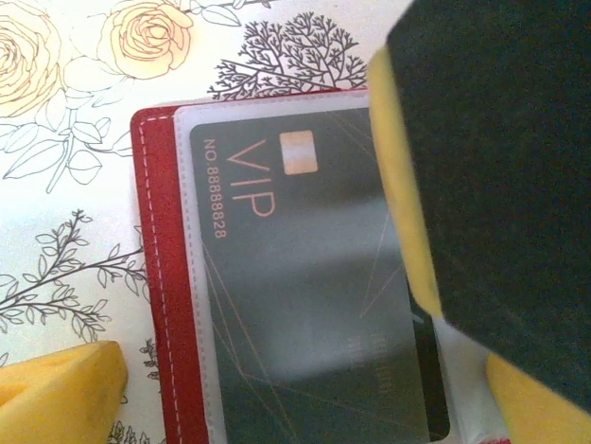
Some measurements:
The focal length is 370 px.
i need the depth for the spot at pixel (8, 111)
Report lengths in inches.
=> 4.1 inches
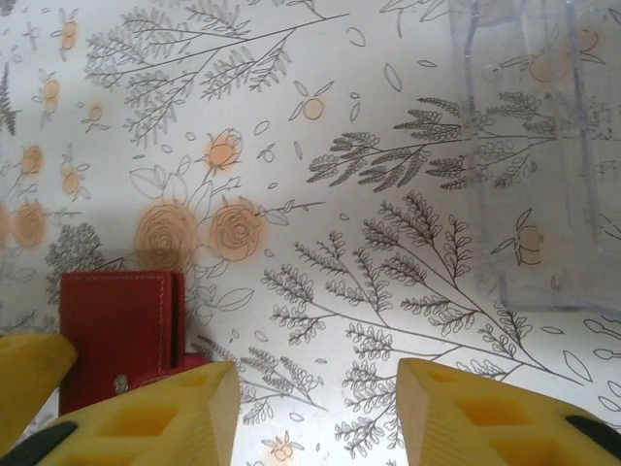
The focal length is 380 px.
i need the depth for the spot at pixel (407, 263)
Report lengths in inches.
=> 5.7 inches
